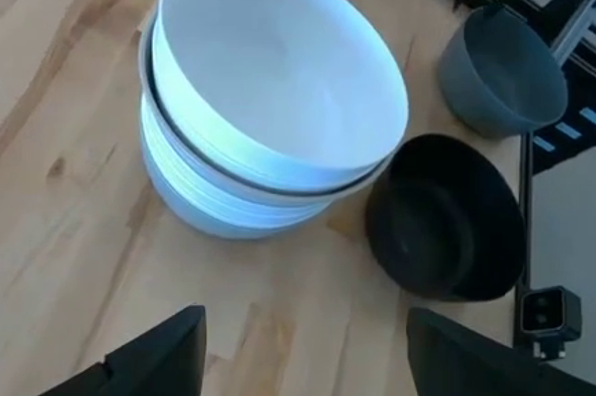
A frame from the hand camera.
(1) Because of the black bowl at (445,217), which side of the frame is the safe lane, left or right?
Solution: left
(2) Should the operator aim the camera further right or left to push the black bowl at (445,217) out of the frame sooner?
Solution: left
